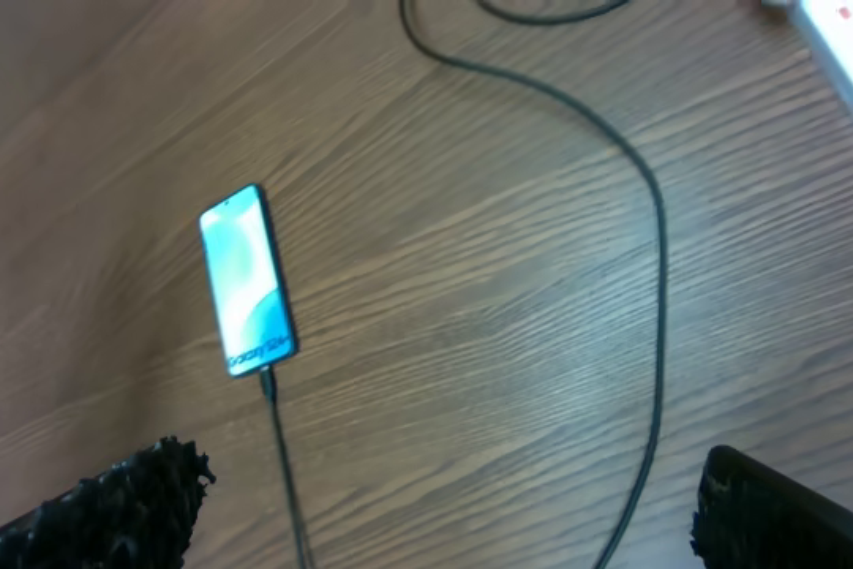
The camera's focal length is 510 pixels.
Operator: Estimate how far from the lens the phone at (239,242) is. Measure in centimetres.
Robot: The camera is 45.0 centimetres from the phone at (239,242).
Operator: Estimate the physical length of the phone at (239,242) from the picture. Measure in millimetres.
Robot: I'd put the phone at (239,242) at 156 millimetres.
